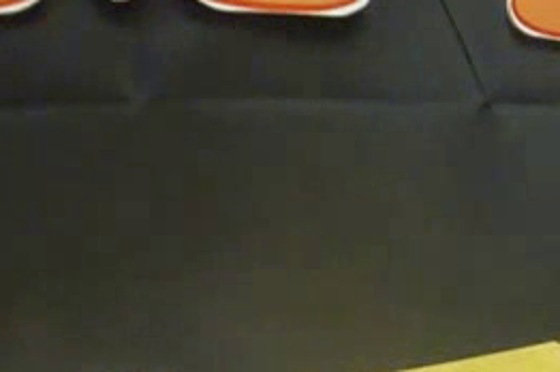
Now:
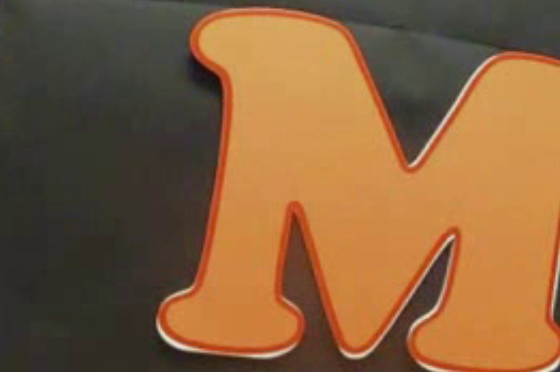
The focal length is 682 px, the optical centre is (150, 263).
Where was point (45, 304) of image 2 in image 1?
out of view
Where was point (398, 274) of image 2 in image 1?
out of view
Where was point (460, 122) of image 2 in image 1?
out of view
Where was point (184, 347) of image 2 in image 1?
out of view
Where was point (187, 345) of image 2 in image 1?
out of view
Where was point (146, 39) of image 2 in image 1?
out of view
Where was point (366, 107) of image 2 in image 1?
out of view
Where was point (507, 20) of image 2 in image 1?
out of view
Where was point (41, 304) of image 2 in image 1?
out of view
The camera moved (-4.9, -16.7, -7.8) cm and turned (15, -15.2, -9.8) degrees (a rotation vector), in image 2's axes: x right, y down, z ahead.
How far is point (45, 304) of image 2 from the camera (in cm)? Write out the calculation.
Same point in image 1: out of view, so can't triangulate
Estimated depth ≈ 61.2 cm
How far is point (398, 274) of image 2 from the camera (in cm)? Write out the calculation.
Same point in image 1: out of view, so can't triangulate
Estimated depth ≈ 55.2 cm
